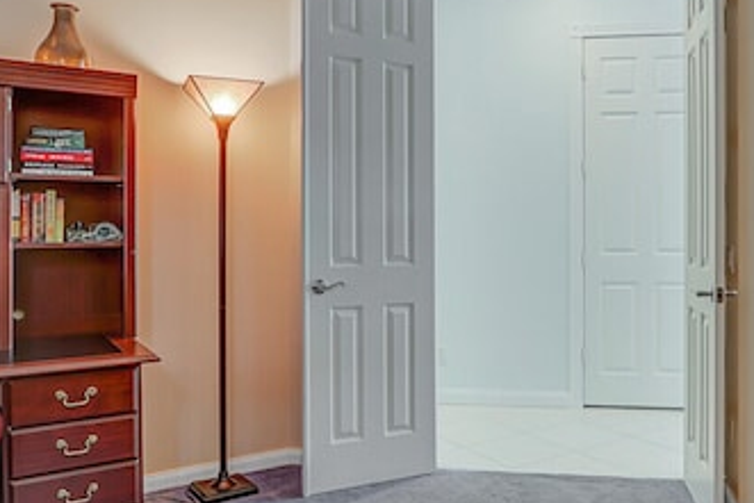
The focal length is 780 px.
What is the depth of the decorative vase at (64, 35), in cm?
289.6
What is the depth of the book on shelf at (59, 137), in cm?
283.8
